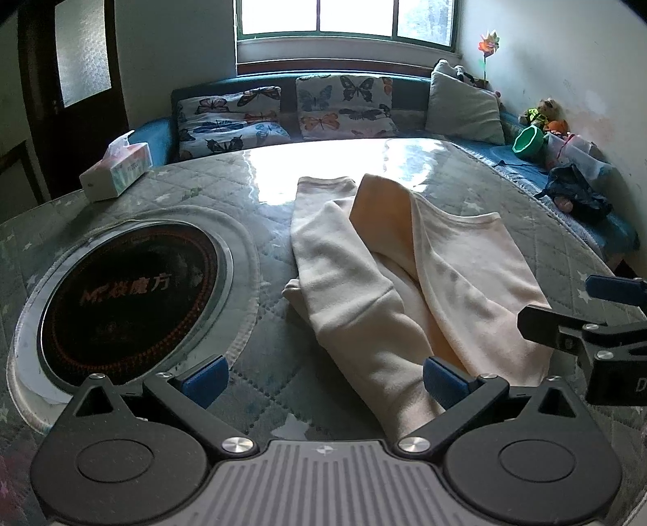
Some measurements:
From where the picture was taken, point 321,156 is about 1.6 feet away.
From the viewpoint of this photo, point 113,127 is 5.4 feet away.
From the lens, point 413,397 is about 0.5 feet away.
